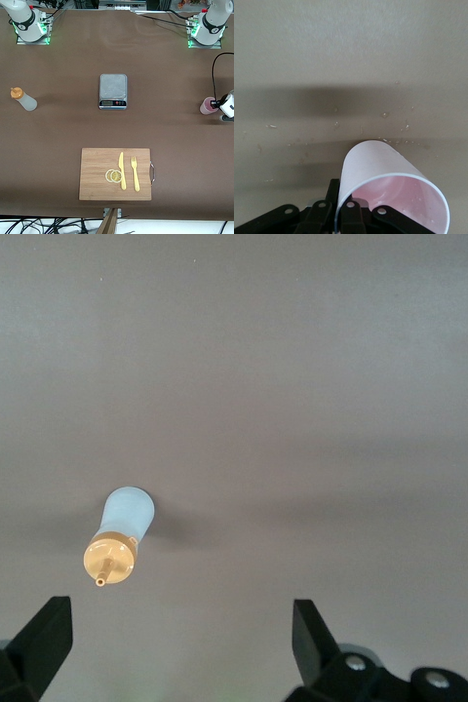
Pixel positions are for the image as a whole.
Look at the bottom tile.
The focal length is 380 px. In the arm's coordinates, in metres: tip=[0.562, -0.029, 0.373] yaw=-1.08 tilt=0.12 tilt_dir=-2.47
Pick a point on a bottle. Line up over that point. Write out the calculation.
Bottle: pixel (121, 537)
Where the gripper would land: (193, 451)
Error right in the picture ≈ -0.076 m
Error up in the picture ≈ -0.065 m
Picture right, in the arm's axes = (cos(yaw), sin(yaw)) = (cos(-1.08), sin(-1.08)) = (0.471, -0.882)
Picture up, in the arm's axes = (-sin(yaw), cos(yaw)) = (0.882, 0.471)
Move = error right × picture right + error up × picture up = -0.076 × (0.471, -0.882) + (-0.065) × (0.882, 0.471) = (-0.093, 0.036) m
Target = tip + move = (0.562, -0.029) + (-0.093, 0.036) = (0.469, 0.007) m
Distance to move = √((-0.093)² + 0.036²) = 0.100 m
Lined up to begin with (within 0.02 m)? 0.100 ≥ 0.02, so no
